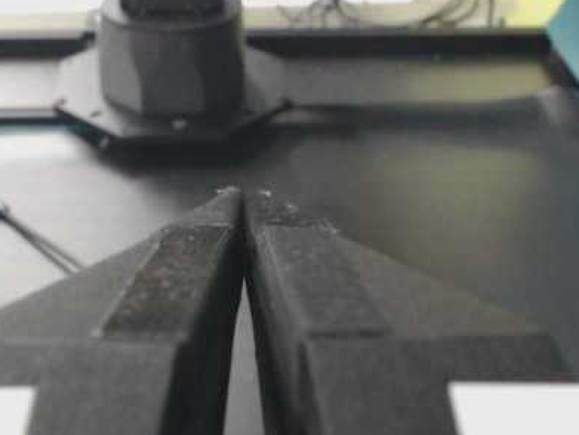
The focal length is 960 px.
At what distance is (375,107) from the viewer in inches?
28.27

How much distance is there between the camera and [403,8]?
102.2 cm

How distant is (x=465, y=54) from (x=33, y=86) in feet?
1.165

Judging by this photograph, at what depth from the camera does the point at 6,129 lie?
26.19 inches

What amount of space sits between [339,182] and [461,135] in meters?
0.114

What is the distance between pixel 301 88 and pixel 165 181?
16.9 cm

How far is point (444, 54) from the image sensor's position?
0.807 m

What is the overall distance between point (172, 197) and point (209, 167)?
0.043 m

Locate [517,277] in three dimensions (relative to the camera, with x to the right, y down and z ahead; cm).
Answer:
(12.8, 3.3, 54.9)

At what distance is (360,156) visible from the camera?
0.655 m

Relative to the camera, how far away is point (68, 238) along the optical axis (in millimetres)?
559

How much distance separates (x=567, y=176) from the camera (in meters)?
0.646

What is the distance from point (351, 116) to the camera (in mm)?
705

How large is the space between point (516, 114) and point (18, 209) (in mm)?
367

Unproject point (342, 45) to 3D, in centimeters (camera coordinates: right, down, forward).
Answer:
(4.4, -14.1, 78.8)

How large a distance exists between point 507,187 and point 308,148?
134 millimetres

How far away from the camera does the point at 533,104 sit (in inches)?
28.97

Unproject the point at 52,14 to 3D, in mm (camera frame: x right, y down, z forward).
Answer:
(-247, -213, 987)
